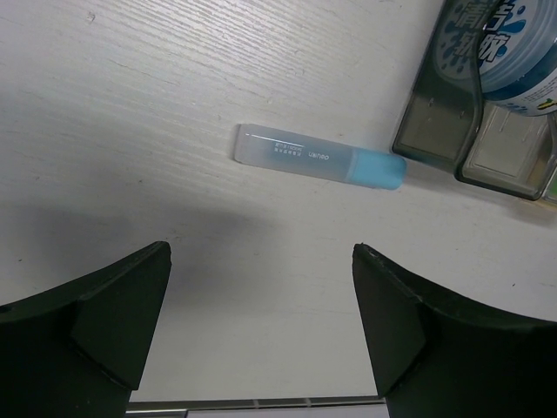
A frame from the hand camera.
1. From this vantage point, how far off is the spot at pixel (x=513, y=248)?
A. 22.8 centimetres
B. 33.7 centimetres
B.
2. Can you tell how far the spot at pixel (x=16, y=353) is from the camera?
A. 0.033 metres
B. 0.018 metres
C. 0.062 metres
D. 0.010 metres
C.
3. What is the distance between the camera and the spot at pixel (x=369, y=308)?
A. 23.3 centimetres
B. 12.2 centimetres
B.
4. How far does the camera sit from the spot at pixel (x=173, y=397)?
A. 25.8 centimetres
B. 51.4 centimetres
A.
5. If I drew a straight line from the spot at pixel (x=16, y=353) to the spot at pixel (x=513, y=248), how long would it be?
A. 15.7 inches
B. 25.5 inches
A.
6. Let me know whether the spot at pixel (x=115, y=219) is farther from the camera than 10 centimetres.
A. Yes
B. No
A.
